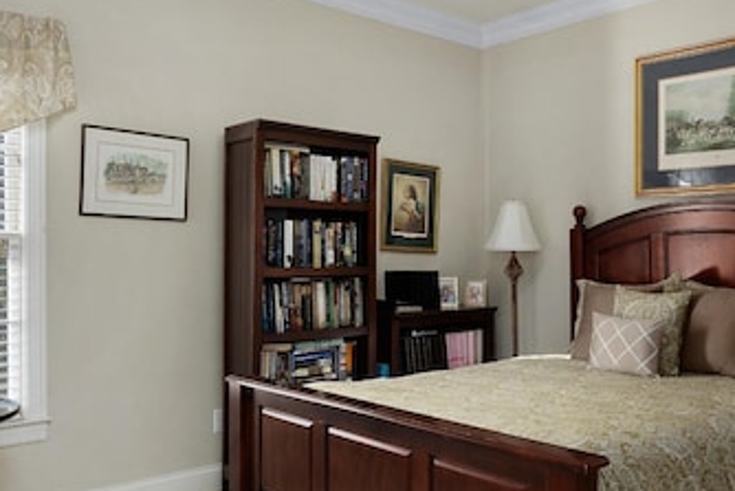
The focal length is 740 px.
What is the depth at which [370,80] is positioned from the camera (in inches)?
185

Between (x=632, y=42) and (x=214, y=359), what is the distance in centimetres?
298

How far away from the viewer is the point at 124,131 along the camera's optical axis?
3796 mm

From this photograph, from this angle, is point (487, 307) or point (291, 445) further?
point (487, 307)

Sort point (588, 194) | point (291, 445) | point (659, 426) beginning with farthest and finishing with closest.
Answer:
point (588, 194)
point (291, 445)
point (659, 426)

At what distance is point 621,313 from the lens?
11.2 ft

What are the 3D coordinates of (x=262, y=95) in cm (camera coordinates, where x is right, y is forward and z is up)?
(-56, 427, 83)

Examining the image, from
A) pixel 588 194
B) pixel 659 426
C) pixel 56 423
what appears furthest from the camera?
pixel 588 194

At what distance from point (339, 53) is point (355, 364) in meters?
1.86

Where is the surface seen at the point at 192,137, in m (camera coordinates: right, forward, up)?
(-0.88, 4.01, 0.55)

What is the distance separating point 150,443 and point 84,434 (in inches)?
12.7

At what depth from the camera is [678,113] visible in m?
3.96

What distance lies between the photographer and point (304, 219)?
13.5 ft

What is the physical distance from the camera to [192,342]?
4004 millimetres

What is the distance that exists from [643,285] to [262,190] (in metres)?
2.10

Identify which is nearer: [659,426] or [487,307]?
[659,426]

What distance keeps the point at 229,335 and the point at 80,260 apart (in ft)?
2.64

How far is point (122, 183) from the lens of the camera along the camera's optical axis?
12.4 ft

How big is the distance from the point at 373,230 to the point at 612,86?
170cm

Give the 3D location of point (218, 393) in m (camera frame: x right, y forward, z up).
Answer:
(-0.77, 4.08, -0.79)

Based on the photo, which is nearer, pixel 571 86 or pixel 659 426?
pixel 659 426

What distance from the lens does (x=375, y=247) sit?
4.18 m

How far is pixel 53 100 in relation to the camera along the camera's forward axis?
355 cm
